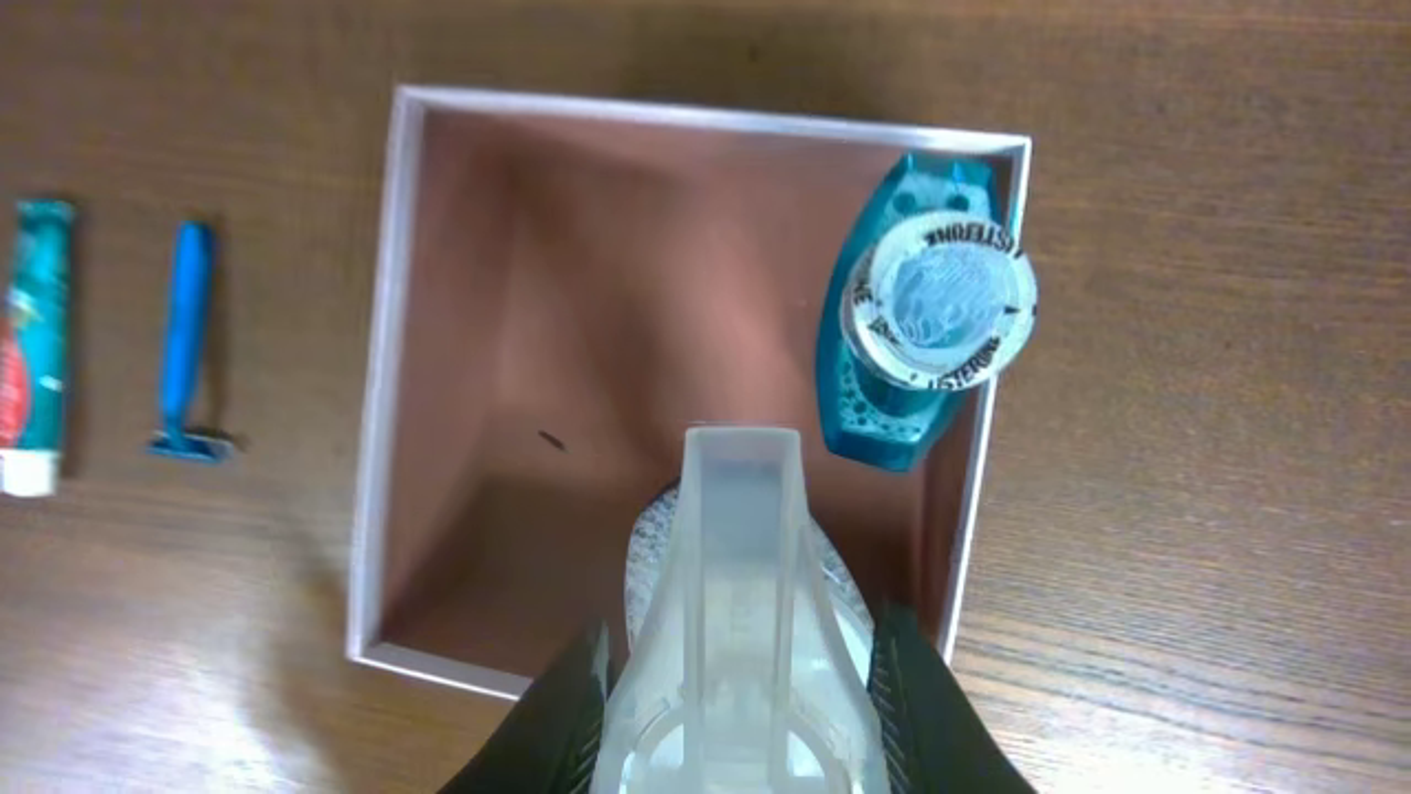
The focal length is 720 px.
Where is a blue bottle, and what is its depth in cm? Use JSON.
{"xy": [933, 290], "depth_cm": 12.3}
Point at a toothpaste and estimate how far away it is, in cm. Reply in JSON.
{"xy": [36, 307], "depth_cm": 34.5}
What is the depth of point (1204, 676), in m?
0.283
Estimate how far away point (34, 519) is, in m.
0.372
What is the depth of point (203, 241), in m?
0.337
